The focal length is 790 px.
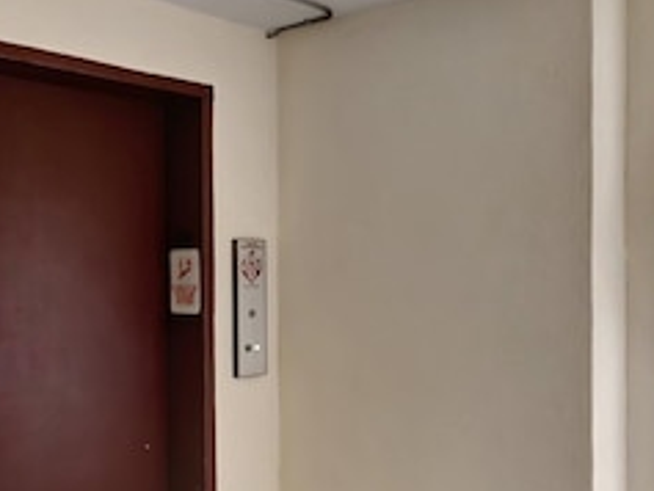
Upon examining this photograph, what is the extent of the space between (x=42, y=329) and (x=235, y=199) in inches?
38.8

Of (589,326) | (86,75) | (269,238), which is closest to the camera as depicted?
(589,326)

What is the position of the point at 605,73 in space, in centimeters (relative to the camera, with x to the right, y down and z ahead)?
(100, -61, 274)

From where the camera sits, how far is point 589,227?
2.68 metres

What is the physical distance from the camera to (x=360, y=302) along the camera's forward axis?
136 inches

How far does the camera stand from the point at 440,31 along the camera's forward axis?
316 centimetres

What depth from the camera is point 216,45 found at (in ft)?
12.0

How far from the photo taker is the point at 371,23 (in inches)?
135

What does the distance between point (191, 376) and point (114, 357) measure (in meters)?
0.34

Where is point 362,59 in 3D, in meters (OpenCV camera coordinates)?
(0.17, -0.81, 3.46)

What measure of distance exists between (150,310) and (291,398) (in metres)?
0.77

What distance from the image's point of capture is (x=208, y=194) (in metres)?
3.59

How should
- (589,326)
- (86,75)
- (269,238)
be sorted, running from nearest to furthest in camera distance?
1. (589,326)
2. (86,75)
3. (269,238)

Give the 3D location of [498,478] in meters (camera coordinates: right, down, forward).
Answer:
(0.66, 0.89, 2.92)

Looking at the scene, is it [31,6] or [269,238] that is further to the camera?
[269,238]

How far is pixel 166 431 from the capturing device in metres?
3.73

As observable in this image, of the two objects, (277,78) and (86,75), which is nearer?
(86,75)

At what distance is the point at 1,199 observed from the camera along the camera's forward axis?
3238 mm

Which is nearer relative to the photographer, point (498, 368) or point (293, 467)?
point (498, 368)

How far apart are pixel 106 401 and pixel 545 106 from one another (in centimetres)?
223

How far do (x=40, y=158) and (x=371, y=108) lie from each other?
1368 millimetres

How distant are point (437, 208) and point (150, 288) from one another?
140cm

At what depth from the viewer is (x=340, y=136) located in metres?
3.56
